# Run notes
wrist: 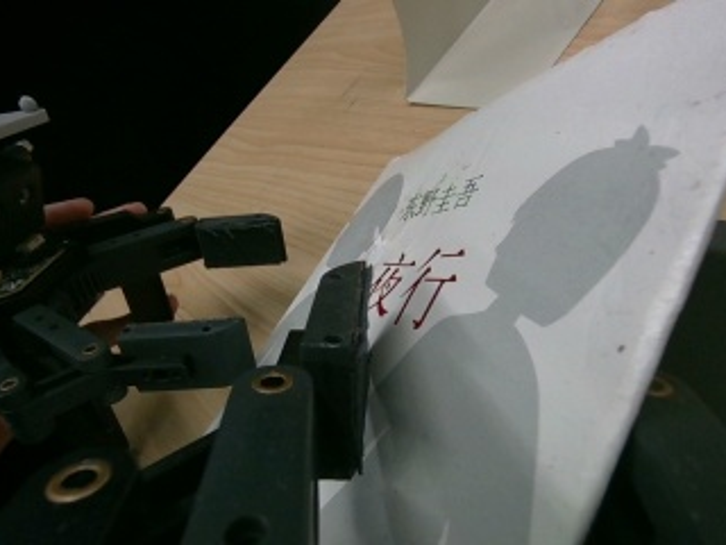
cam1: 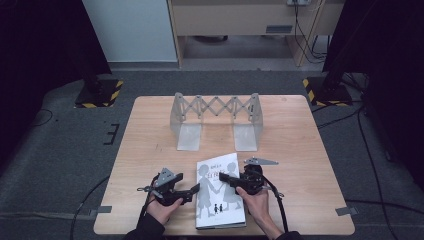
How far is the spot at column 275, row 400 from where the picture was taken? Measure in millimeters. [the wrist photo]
~67 mm
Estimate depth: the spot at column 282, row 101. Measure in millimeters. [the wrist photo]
~432 mm
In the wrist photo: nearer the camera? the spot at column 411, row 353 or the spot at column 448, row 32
the spot at column 411, row 353
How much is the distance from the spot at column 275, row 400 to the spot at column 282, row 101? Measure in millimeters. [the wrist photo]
~405 mm
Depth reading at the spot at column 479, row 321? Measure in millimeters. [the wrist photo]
~87 mm
